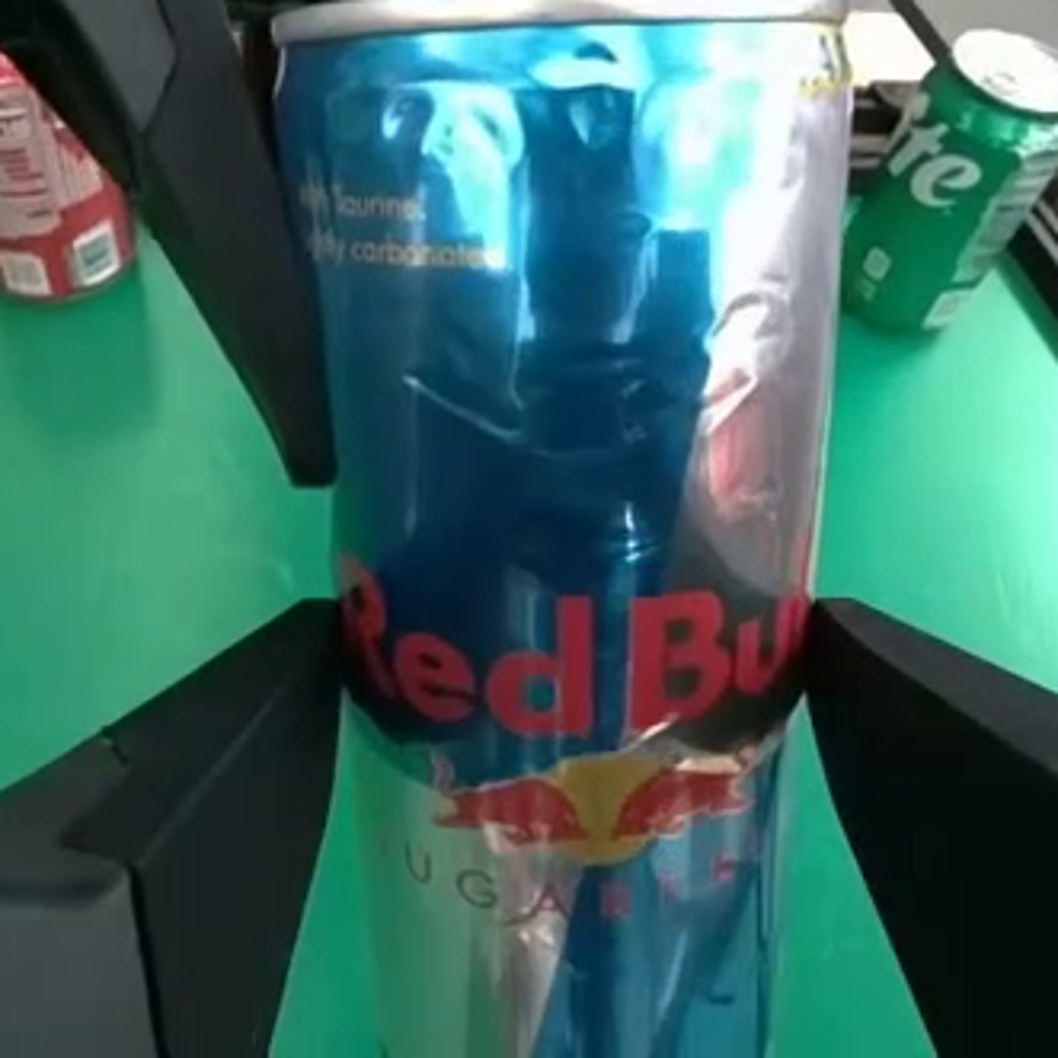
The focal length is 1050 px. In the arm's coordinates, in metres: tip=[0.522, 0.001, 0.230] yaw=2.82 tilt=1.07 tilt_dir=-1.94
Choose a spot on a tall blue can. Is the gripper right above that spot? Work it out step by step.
Tall blue can: pixel (564, 145)
Going straight down, the gripper lands at: (600, 651)
Error right in the image ~ -0.011 m
Error up in the image ~ 0.010 m
Image right, in the arm's axes = (cos(yaw), sin(yaw)) = (cos(2.82), sin(2.82)) = (-0.949, 0.316)
Image up, in the arm's axes = (-sin(yaw), cos(yaw)) = (-0.316, -0.949)
Move = error right * image right + error up * image up = -0.011 * (-0.949, 0.316) + 0.010 * (-0.316, -0.949) = (0.007, -0.013) m
Goal = tip + move = (0.522, 0.001) + (0.007, -0.013) = (0.529, -0.012) m
Distance to move = sqrt(0.007**2 + (-0.013)**2) = 0.015 m
Lined up (within 0.02 m)? 0.015 < 0.02, so yes
